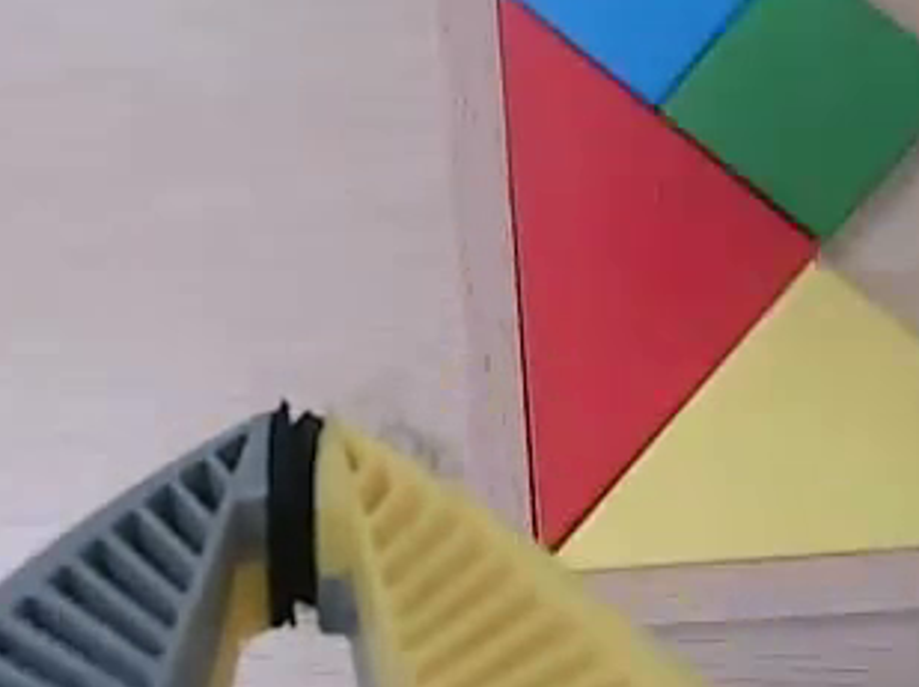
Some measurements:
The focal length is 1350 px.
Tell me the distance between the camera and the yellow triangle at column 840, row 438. 0.225 m.
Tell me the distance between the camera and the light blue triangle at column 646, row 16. 0.233 m.
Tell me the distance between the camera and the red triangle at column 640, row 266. 0.230 m.
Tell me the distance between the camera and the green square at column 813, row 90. 0.227 m.
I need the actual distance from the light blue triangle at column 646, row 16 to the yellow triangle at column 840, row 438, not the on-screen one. 0.078 m.
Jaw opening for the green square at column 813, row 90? 0.036 m.
